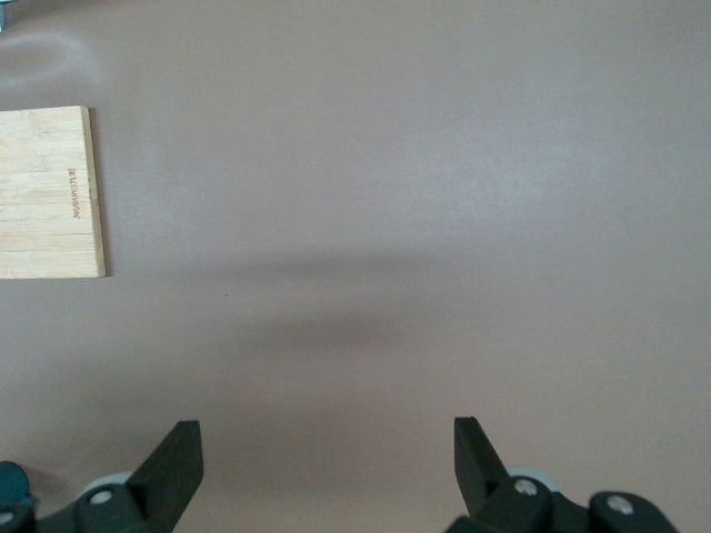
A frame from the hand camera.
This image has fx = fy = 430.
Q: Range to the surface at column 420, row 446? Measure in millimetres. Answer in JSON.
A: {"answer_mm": 586}
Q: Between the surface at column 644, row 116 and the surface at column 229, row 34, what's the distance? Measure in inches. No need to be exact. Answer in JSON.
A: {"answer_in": 20}
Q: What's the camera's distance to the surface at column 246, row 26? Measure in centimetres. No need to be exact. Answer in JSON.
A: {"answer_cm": 55}
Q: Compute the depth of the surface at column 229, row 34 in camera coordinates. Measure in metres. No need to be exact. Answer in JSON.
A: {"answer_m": 0.56}
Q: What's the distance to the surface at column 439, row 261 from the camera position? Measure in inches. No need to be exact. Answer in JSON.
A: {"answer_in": 22}
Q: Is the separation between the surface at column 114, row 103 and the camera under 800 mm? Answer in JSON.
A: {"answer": true}
